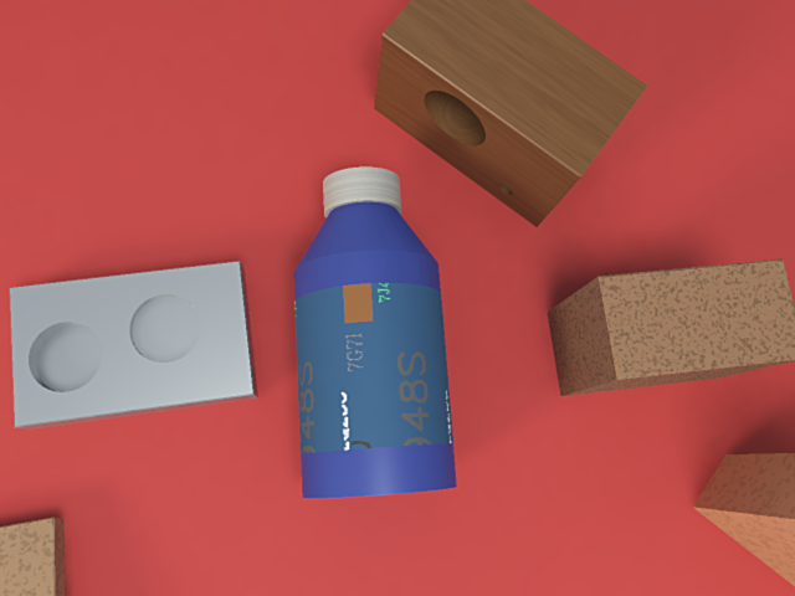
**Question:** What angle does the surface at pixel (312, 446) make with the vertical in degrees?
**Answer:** 32 deg

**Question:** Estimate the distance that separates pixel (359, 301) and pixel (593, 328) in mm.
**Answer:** 83 millimeters

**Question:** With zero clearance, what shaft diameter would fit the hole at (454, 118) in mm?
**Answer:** 29 millimeters

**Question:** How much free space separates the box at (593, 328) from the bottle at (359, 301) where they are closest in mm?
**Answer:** 49 millimeters

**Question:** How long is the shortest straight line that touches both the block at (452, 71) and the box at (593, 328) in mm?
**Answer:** 38 millimeters

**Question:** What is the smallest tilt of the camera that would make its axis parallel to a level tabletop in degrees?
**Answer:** 76 deg

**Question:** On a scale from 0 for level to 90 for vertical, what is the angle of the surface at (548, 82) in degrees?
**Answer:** 0 deg

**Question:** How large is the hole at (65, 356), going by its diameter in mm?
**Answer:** 27 millimeters

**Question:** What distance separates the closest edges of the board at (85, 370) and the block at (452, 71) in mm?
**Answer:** 92 millimeters

